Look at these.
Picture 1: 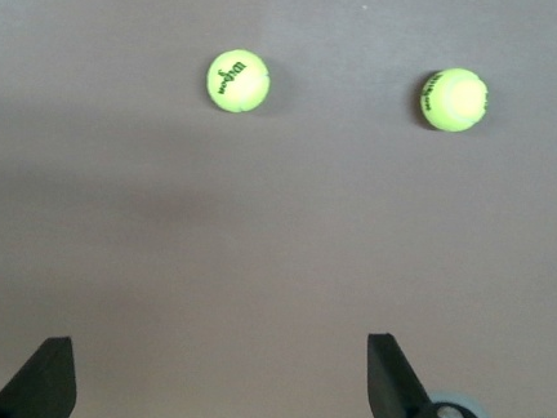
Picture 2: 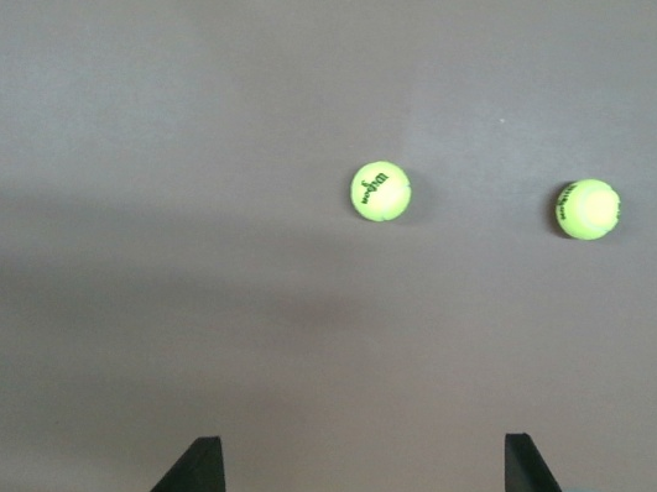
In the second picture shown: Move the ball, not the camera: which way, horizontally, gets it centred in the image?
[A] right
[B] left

[B] left

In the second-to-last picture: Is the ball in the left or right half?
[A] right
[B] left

[A] right

